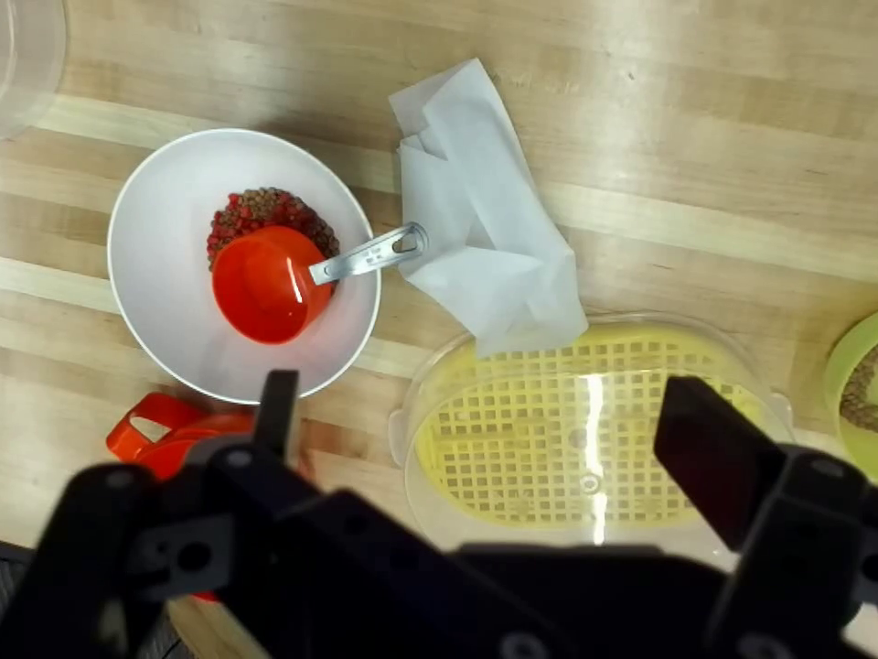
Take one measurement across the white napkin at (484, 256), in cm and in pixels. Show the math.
Physical span: about 18.5 cm
Edges: (405, 88), (528, 350)
Span in the image = sqrt((528 - 405)^2 + (350 - 88)^2) = 289 px
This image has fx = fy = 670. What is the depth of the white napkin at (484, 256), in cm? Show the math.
Depth = focal length * physical span / span in the image = 670 * 18.5 / 289 = 42.9 cm
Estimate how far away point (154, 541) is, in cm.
10.5
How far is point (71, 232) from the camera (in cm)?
50.2
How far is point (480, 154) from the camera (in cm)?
41.3
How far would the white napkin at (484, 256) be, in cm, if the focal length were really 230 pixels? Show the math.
Depth = focal length * physical span / span in the image = 230 * 18.5 / 289 = 14.7 cm
